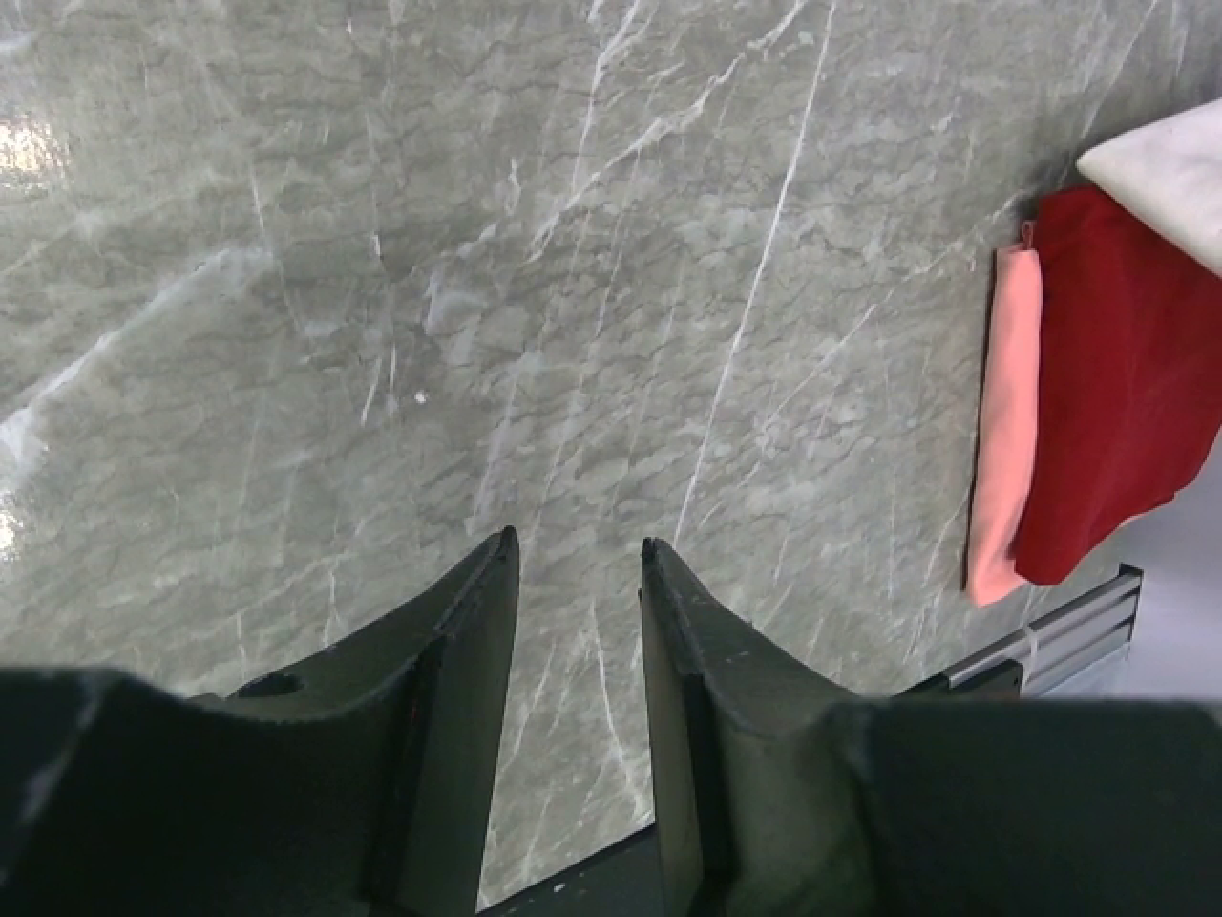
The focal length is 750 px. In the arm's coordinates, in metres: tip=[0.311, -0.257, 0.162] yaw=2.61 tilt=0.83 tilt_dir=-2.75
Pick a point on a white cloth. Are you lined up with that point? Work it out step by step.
White cloth: at (1159, 170)
Where the gripper would land, going straight down: (368, 425)
Offset right in the picture ≈ 0.391 m
Offset up in the picture ≈ 0.108 m
Picture right, in the arm's axes = (cos(yaw), sin(yaw)) = (cos(2.61), sin(2.61)) = (-0.862, 0.507)
Picture up, in the arm's axes = (-sin(yaw), cos(yaw)) = (-0.507, -0.862)
Move = offset right × picture right + offset up × picture up = 0.391 × (-0.862, 0.507) + 0.108 × (-0.507, -0.862) = (-0.392, 0.105) m
New position = tip + move = (0.311, -0.257) + (-0.392, 0.105) = (-0.081, -0.152) m
Length of the move = √((-0.392)² + 0.105²) = 0.406 m
Lined up (within 0.02 m)? 0.406 ≥ 0.02, so no
